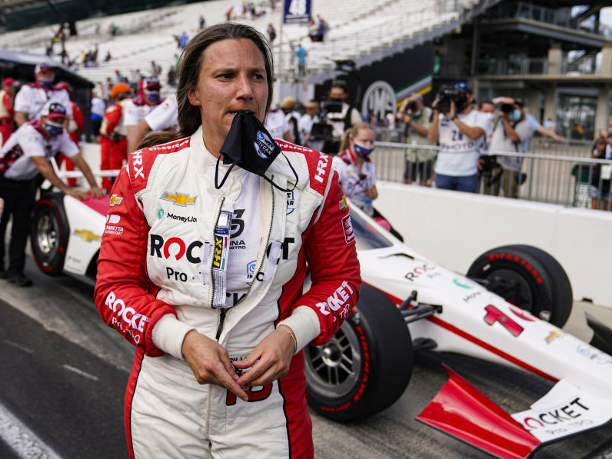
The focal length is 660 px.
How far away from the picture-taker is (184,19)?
4707 centimetres

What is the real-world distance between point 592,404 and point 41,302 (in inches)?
174

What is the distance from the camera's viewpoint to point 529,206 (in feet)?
20.8

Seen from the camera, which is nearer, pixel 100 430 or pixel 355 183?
pixel 100 430

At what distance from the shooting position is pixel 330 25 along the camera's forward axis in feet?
116

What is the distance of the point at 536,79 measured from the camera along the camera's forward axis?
115 feet

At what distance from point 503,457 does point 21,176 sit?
4.84 m

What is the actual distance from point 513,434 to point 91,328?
334 centimetres

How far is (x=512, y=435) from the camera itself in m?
2.87

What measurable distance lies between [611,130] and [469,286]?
218 inches

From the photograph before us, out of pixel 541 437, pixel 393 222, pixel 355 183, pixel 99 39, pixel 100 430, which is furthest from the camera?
pixel 99 39

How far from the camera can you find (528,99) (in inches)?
1474

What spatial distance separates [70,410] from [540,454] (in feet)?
8.36

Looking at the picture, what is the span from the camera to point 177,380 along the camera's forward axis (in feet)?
5.51

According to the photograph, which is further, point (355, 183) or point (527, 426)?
point (355, 183)

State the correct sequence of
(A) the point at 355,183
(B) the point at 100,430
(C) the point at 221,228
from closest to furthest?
(C) the point at 221,228 → (B) the point at 100,430 → (A) the point at 355,183

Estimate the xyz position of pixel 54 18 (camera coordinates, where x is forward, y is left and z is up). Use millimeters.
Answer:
(59834, 22644, 19077)

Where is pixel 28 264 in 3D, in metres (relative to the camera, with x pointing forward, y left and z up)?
(6.91, 2.90, -0.36)

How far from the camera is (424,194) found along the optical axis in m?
7.18

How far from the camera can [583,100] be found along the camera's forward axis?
139ft

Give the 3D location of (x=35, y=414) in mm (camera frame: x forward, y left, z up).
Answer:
(3660, 1497, -1027)

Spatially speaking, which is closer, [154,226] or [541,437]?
[154,226]

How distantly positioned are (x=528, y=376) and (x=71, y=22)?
118 ft
